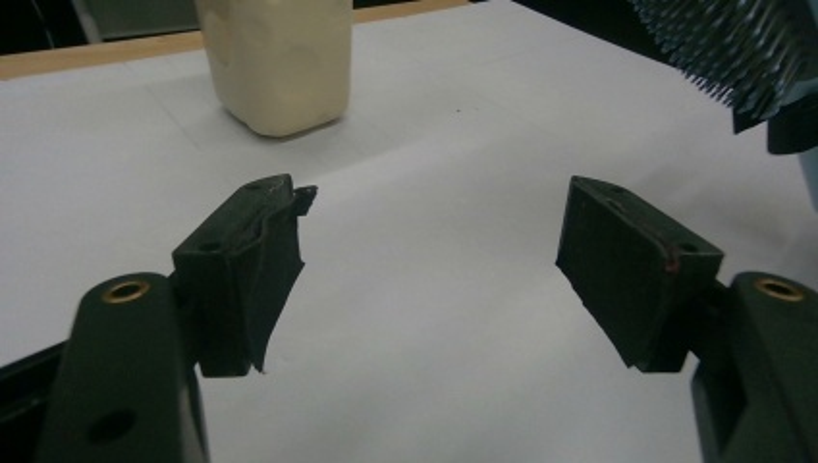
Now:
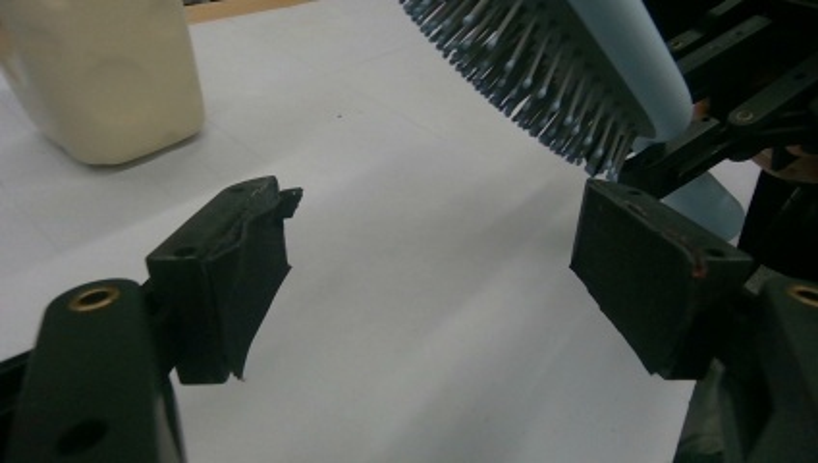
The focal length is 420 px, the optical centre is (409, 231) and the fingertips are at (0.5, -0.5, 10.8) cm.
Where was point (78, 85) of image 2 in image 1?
[272, 66]
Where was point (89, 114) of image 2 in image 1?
[274, 91]
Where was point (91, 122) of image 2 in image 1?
[273, 97]
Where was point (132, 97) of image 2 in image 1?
[305, 79]
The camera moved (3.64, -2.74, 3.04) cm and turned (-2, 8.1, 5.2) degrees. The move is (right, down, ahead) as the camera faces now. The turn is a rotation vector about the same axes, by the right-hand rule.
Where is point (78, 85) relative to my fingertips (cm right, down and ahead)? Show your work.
In image 1: (272, 66)
Lens distortion: small
Corrected for the turn = (272, 66) rotated by (2, -8.1, -5.2) degrees = (183, 55)
Disparity in x = 183 - 78 = 105 px
Pixels from centre = 183 - 409 = -226 px
Depth = (focal length * move right - pixels from centre * move ahead) / disparity = (420 * 3.64 - (-226) * 3.04) / 105 = (1528.8 - (-687.04)) / 105 = 2215.84 / 105 = 21.1 cm
Right of the camera ≈ -16.8 cm
Down from the camera ≈ -7.4 cm
Offset = (right, down, depth) - fingertips = (-16.8, -7.4, 21.1) - (0.5, -0.5, 10.8) = (-17.3, -6.9, 10.3) cm
Between the fingers? no
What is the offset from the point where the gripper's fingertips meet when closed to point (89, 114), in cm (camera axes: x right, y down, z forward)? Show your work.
In image 1: (274, 91)
Lens distortion: small
Corrected for the turn = (274, 91) rotated by (2, -8.1, -5.2) degrees = (189, 82)
Disparity in x = 189 - 89 = 100 px
Pixels from centre = 189 - 409 = -220 px
Depth = (focal length * move right - pixels from centre * move ahead) / disparity = (420 * 3.64 - (-220) * 3.04) / 100 = (1528.8 - (-668.8)) / 100 = 2197.6 / 100 = 22.0 cm
Right of the camera ≈ -16.9 cm
Down from the camera ≈ -6.2 cm
Offset = (right, down, depth) - fingertips = (-16.9, -6.2, 22.0) - (0.5, -0.5, 10.8) = (-17.4, -5.7, 11.2) cm
Between the fingers? no
